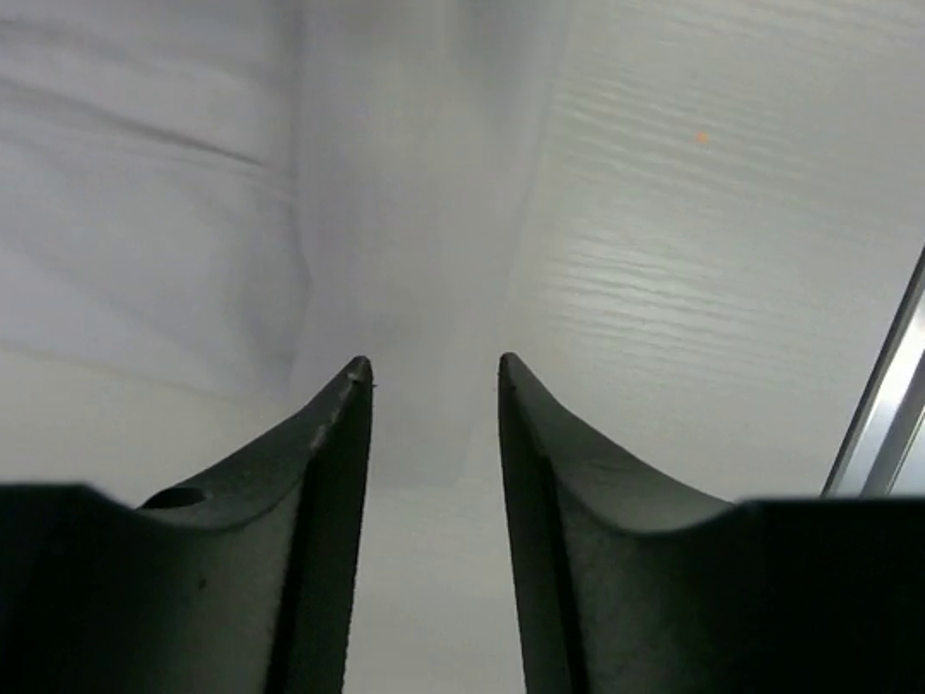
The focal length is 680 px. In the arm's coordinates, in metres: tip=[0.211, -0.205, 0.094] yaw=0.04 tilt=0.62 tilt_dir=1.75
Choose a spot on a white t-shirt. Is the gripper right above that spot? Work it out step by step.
White t-shirt: pixel (102, 179)
Spot straight below the gripper: (457, 273)
Offset right in the picture ≈ -0.123 m
Offset up in the picture ≈ 0.033 m
Picture right, in the arm's axes = (cos(yaw), sin(yaw)) = (cos(0.04), sin(0.04)) = (0.999, 0.040)
Picture up, in the arm's axes = (-sin(yaw), cos(yaw)) = (-0.040, 0.999)
Move = offset right × picture right + offset up × picture up = -0.123 × (0.999, 0.040) + 0.033 × (-0.040, 0.999) = (-0.124, 0.028) m
New position = tip + move = (0.211, -0.205) + (-0.124, 0.028) = (0.087, -0.177) m
Length of the move = √((-0.124)² + 0.028²) = 0.127 m
Lined up (within 0.02 m)? 0.127 ≥ 0.02, so no
